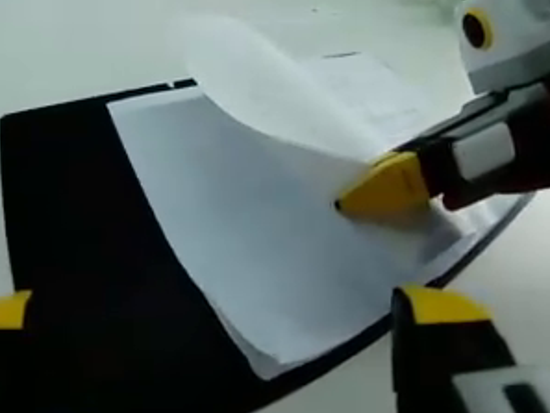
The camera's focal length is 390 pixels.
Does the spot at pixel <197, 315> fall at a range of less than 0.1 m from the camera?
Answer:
no
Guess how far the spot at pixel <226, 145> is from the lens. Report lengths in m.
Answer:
approx. 0.336 m
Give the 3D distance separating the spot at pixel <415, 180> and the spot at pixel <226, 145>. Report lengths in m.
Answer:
approx. 0.187 m
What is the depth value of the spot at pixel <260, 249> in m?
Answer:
approx. 0.271 m
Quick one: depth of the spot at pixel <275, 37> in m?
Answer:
approx. 0.519 m
